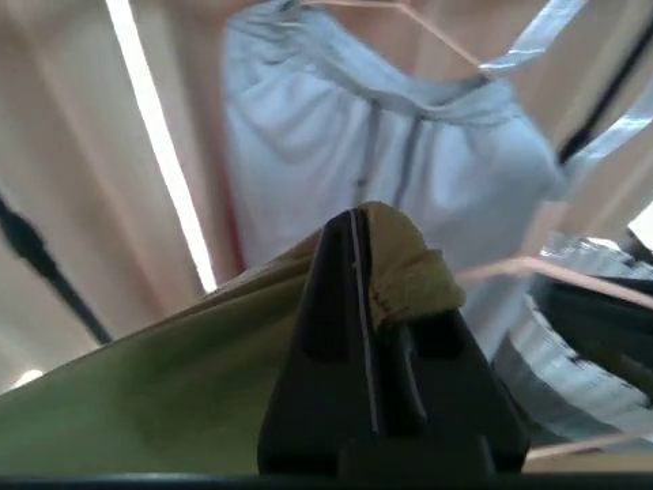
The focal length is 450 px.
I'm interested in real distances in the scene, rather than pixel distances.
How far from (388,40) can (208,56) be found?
0.25 metres

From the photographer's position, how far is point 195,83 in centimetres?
56.4

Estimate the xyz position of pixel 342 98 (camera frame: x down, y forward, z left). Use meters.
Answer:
(-0.159, 0.485, -0.016)

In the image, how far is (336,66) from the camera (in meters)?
0.46

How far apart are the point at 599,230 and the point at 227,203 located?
125.9 cm

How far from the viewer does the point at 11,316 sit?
2.870ft

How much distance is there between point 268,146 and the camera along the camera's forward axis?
598 mm

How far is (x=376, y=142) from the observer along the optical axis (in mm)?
488

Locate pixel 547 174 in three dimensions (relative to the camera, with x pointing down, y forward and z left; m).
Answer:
(-0.065, 0.407, -0.203)

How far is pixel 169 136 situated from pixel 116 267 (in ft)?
1.31

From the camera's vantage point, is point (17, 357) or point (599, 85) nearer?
point (599, 85)

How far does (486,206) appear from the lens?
0.45 metres

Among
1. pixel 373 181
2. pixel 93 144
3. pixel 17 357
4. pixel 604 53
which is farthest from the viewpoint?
pixel 17 357

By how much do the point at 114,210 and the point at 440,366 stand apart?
0.82 metres

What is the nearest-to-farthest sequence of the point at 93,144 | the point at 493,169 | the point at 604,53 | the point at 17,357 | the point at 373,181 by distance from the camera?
the point at 493,169 → the point at 373,181 → the point at 93,144 → the point at 604,53 → the point at 17,357

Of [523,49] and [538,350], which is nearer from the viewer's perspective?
[523,49]

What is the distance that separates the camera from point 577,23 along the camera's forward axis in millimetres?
710

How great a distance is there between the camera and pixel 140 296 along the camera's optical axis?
101.9 centimetres

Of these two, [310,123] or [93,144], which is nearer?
[310,123]

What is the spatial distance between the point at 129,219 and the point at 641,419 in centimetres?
99.0

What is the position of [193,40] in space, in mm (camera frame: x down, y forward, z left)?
(-246, 534, 160)

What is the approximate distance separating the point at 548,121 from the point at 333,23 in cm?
61.9

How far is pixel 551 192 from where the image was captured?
41.4 cm
